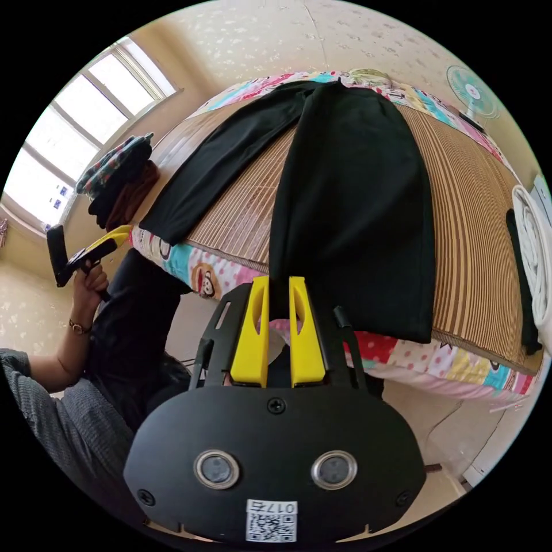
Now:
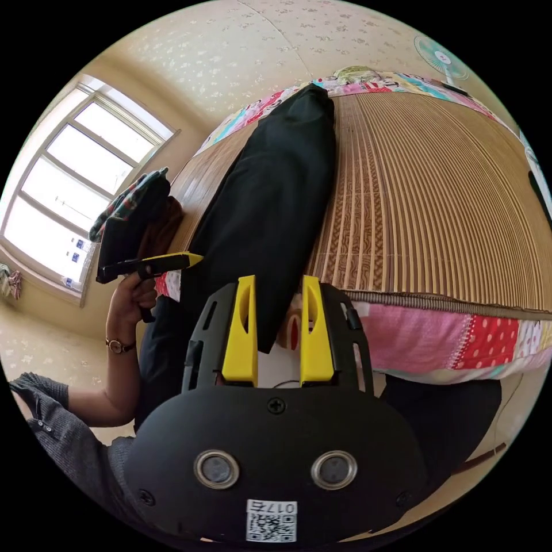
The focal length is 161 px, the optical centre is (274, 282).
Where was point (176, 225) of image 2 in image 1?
[150, 186]
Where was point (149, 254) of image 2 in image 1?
[123, 209]
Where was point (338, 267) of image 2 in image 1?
[233, 239]
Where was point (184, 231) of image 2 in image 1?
[154, 193]
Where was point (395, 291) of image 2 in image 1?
[257, 260]
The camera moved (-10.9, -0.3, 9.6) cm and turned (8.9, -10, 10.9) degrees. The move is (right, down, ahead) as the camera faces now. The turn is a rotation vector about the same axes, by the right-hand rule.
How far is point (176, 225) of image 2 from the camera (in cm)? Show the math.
Match in image 1: (150, 186)
Lens distortion: too large to triangulate
Depth ≈ 49.2 cm
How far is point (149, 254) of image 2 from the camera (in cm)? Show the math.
Match in image 1: (123, 209)
Lens distortion: too large to triangulate
Depth ≈ 45.7 cm
